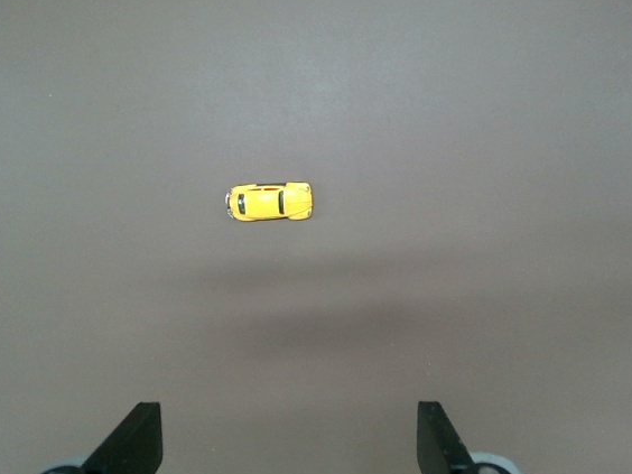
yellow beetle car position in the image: (269, 202)
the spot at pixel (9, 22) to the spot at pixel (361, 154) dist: 18.2 in
